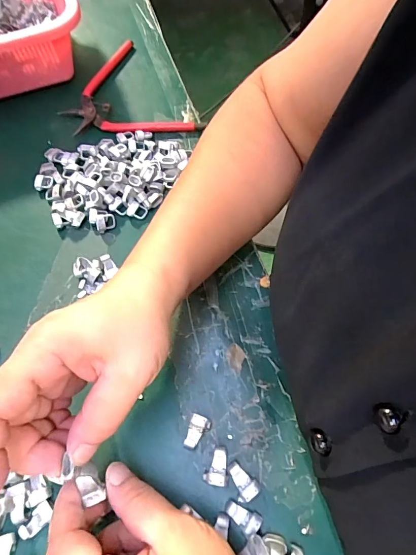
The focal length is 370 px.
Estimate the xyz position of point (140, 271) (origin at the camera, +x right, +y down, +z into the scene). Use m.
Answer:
(-0.039, -0.003, 0.218)

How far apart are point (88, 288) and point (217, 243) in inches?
4.57

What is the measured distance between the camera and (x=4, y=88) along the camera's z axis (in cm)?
38.1

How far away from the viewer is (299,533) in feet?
0.760

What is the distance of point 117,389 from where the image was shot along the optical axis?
0.189 m

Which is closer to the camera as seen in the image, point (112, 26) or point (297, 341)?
point (297, 341)

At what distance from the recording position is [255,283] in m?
0.307

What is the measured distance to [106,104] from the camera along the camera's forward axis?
0.387 m

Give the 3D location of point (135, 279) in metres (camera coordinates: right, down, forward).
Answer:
(-0.042, 0.001, 0.215)

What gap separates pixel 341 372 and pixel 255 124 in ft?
0.636

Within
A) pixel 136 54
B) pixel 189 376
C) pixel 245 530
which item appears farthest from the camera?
pixel 136 54

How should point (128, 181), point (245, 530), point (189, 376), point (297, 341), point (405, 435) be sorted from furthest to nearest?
point (128, 181) > point (189, 376) > point (245, 530) > point (297, 341) > point (405, 435)

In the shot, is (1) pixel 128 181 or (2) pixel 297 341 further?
(1) pixel 128 181

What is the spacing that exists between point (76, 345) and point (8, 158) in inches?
11.27

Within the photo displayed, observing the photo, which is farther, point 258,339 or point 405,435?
point 258,339

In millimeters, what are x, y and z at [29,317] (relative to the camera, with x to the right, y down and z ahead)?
(-144, 32, 299)

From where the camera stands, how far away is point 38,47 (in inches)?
13.62

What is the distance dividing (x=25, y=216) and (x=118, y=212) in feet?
0.282

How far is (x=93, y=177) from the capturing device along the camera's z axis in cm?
33.5

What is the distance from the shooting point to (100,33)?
441 mm

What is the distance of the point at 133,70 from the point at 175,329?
30.7 centimetres

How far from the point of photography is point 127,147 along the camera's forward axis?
1.169 feet

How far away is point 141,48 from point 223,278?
1.005 feet
